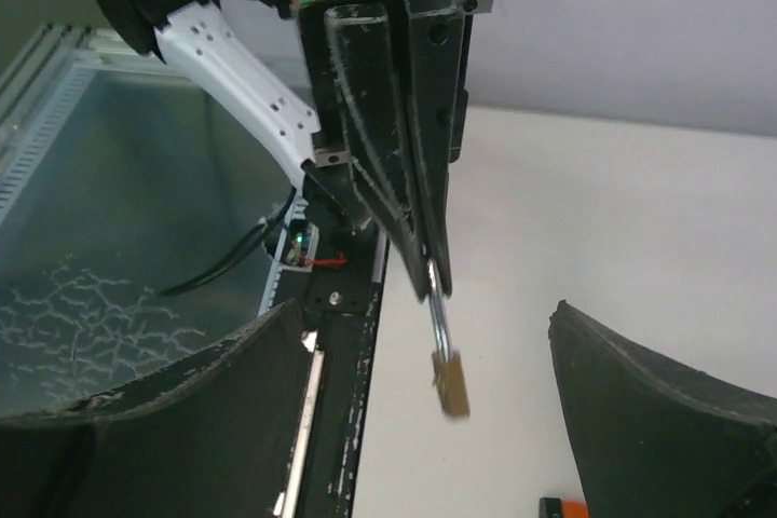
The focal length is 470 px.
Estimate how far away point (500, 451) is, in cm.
46.2
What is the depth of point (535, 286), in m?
0.55
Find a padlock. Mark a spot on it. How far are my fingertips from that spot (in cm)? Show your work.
Where the fingertips would meet: at (426, 312), depth ≈ 14.9 cm
Padlock: at (451, 383), depth ≈ 20.0 cm
Forward = object depth - fingertip depth = 20.0 - 14.9 = 5.1 cm
Right of the fingertips ≈ 1.0 cm
Down from the fingertips ≈ 3.7 cm
Total distance = sqrt(forward^2 + right^2 + down^2) = sqrt(5.1^2 + 1.0^2 + 3.7^2) = 6.4 cm
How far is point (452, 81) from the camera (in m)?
0.19
